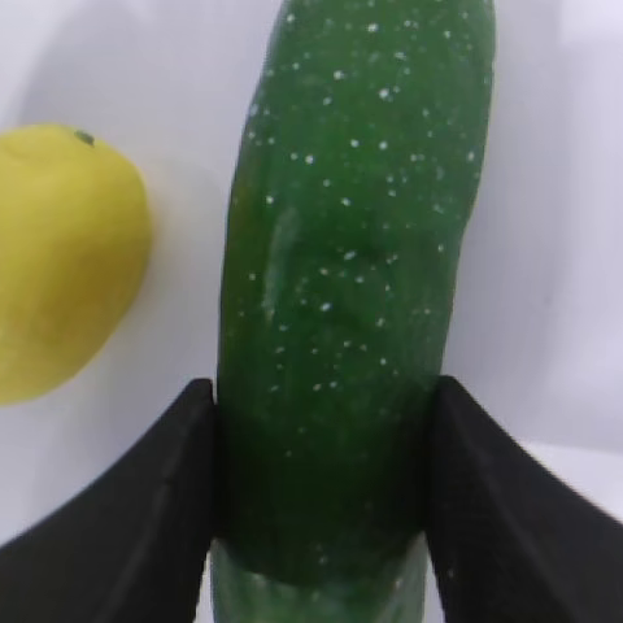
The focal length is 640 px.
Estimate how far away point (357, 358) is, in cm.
9.3
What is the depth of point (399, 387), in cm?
9.6
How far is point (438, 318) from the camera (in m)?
0.100
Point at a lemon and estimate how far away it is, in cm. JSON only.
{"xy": [26, 266], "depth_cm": 13.0}
